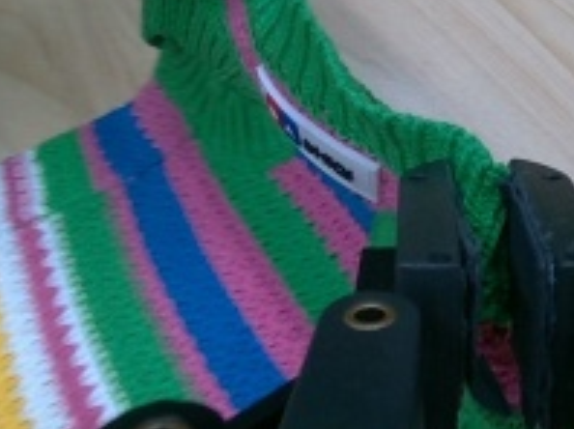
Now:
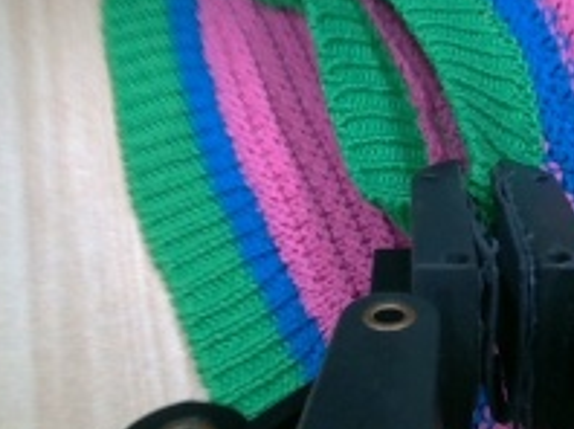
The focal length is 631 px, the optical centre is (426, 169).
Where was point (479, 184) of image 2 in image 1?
moved
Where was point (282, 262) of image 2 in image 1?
out of view
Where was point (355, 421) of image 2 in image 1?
on the gripper
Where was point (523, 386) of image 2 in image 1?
on the gripper
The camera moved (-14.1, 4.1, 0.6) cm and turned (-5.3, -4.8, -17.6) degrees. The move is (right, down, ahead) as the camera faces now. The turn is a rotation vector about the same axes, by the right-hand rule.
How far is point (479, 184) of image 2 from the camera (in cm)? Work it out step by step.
In image 1: it moved, so can't triangulate
Estimated depth ≈ 10.2 cm
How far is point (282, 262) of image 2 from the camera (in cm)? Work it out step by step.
In image 1: out of view, so can't triangulate
Estimated depth ≈ 11.5 cm
